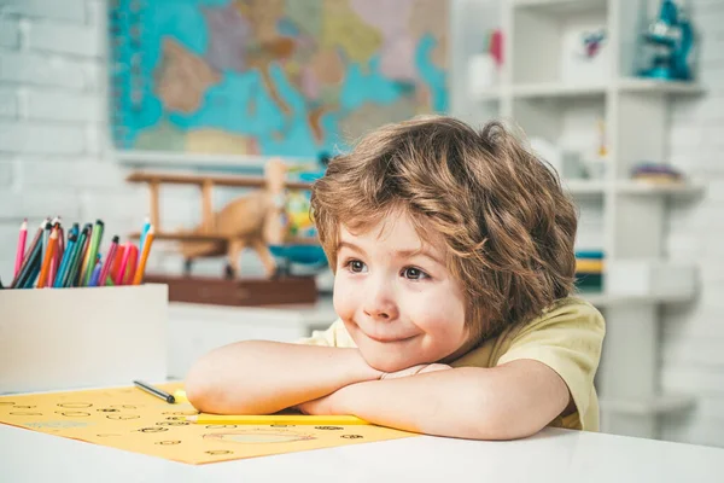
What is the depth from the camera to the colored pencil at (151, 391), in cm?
143.1
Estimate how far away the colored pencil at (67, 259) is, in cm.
149.5
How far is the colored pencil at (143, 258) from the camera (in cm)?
154.7
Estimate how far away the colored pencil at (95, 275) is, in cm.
153.0
